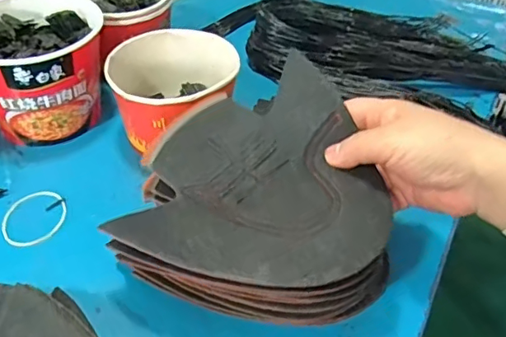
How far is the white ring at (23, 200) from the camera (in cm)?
43.9
